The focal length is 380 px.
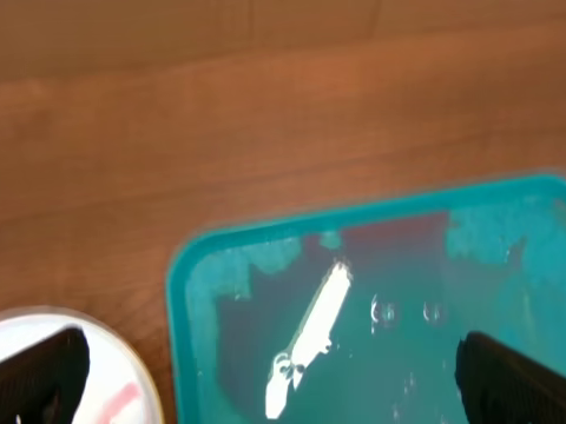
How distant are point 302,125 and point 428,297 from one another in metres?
0.21

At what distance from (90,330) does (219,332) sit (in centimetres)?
9.7

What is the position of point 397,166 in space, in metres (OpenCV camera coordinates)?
(0.117, -0.046, 0.394)

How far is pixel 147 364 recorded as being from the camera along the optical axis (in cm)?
29.6

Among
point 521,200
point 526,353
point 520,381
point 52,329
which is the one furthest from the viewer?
point 521,200

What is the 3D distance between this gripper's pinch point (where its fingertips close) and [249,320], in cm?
22.8

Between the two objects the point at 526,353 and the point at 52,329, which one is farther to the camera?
the point at 526,353

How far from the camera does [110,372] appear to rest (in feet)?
0.91

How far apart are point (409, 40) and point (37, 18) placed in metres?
0.41

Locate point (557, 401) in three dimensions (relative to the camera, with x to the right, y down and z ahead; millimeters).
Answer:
(46, 32, 65)

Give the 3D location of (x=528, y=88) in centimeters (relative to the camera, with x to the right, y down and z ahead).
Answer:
(29.0, -14.6, 45.5)

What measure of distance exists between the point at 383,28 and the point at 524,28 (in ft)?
0.65

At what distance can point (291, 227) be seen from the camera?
0.35m

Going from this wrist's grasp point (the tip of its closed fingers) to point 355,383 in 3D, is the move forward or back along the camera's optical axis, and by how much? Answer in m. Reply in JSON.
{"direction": "forward", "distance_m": 0.206}

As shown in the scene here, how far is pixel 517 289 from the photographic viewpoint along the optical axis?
1.134 feet

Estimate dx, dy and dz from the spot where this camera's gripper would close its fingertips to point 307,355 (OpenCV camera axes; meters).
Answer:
(0.022, 0.081, 0.212)

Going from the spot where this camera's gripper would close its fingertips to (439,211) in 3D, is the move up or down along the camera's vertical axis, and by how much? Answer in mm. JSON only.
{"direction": "up", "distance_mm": 35}

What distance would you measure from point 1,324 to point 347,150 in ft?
1.09

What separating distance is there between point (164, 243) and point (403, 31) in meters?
0.38

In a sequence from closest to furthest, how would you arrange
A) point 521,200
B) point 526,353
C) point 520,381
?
1. point 520,381
2. point 526,353
3. point 521,200

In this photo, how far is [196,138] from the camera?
389 millimetres

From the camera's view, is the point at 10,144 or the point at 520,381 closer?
the point at 520,381

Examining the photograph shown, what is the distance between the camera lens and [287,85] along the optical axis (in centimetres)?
42.8

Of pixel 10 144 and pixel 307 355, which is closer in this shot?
pixel 307 355

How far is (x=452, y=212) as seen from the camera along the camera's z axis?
1.226ft

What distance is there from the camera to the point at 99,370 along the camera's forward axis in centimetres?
27.8

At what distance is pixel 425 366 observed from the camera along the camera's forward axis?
0.31 meters
